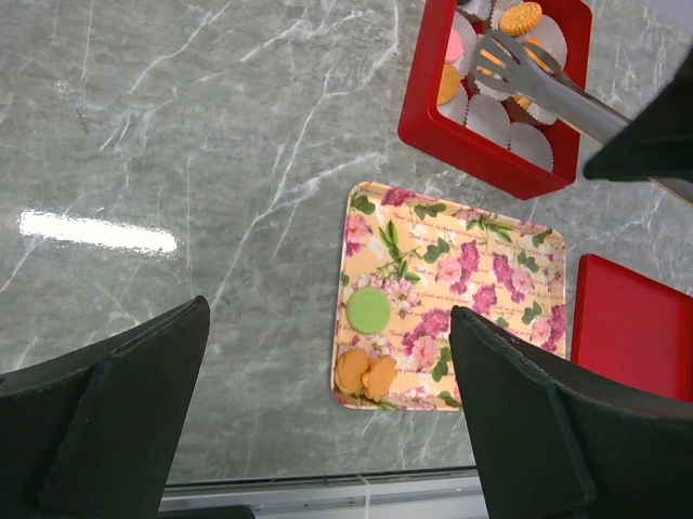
Query: hey, is the gripper to the right of the golden cookie at (x=450, y=85) right now?
[A] Yes [B] No
Result: B
Query: Looking at this photo, which direction (right or left) should the gripper shift to avoid the pink cookie at (x=456, y=51)?
[A] right [B] left
Result: B
Query: In the image, going from the pink cookie at (x=456, y=51) to the tray at (x=436, y=254), is the direction up or down?
[A] down [B] up
Result: A
Query: If we want the gripper closer to the tray at (x=436, y=254), do we nudge it right or left?
[A] left [B] right
Result: B
